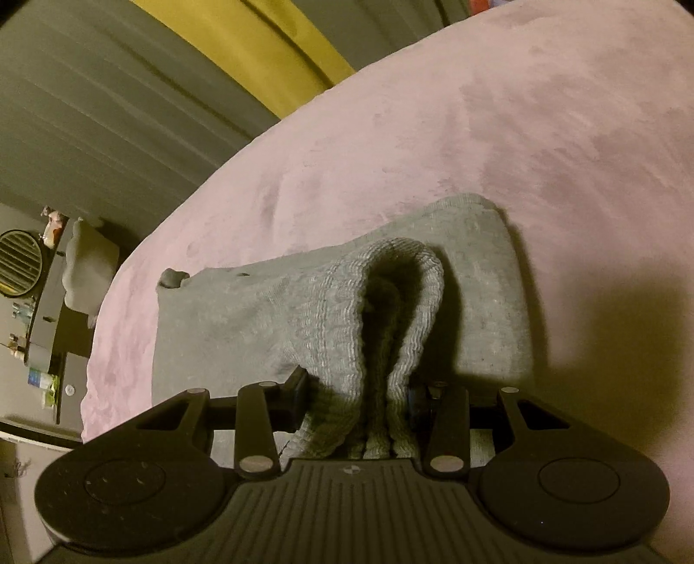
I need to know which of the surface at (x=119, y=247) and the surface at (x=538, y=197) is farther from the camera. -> Probably the surface at (x=119, y=247).
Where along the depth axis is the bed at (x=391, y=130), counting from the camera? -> I'd estimate 27.3 centimetres.
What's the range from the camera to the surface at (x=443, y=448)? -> Estimated at 6.1 centimetres.
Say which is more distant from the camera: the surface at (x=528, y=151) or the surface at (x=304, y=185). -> It's the surface at (x=304, y=185).
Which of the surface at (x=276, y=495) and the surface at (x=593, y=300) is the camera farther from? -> The more distant is the surface at (x=593, y=300).
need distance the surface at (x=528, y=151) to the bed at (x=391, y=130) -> Close to 13.3 centimetres.
